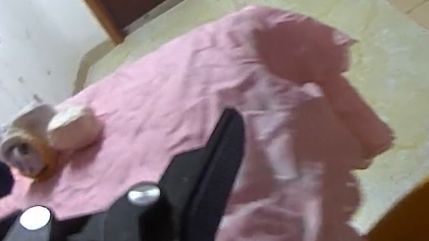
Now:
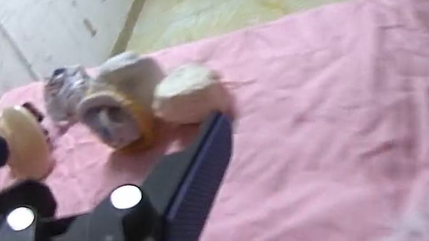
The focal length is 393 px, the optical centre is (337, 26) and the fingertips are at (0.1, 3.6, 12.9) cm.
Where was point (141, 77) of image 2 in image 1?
[39, 119]
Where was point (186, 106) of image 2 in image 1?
[67, 135]
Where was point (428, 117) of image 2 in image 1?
[215, 113]
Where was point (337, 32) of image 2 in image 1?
[169, 60]
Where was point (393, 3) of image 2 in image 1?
[213, 29]
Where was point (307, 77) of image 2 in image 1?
[146, 98]
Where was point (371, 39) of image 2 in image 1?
[186, 61]
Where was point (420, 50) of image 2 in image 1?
[219, 63]
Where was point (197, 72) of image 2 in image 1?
[75, 108]
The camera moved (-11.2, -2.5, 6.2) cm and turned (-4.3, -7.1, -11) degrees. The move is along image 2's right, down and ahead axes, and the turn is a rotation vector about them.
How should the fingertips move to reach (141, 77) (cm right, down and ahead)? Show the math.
Same point in image 1: (39, 119)
Lens distortion: too large to triangulate
Depth by eye ≈ 27.1 cm
Right of the camera ≈ -15.0 cm
Down from the camera ≈ 3.9 cm
From the fingertips = (right, down, depth) - fingertips = (-15.0, 3.9, 27.1) - (0.1, 3.6, 12.9) = (-15.1, 0.3, 14.2) cm
If I closed now, would that point be between the fingertips? no
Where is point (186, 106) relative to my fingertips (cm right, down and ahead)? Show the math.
Same point in image 1: (67, 135)
Lens distortion: too large to triangulate
Depth by eye ≈ 25.0 cm
Right of the camera ≈ -10.3 cm
Down from the camera ≈ 5.4 cm
From the fingertips = (right, down, depth) - fingertips = (-10.3, 5.4, 25.0) - (0.1, 3.6, 12.9) = (-10.4, 1.8, 12.1) cm
If I closed now, would that point be between the fingertips? no
